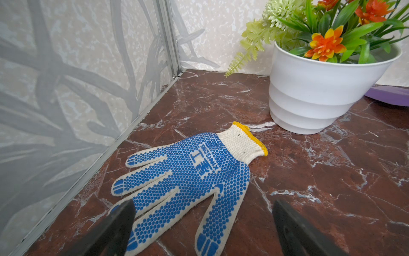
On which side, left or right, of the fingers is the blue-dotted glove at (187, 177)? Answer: left
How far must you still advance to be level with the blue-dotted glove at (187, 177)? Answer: ~8.4 cm
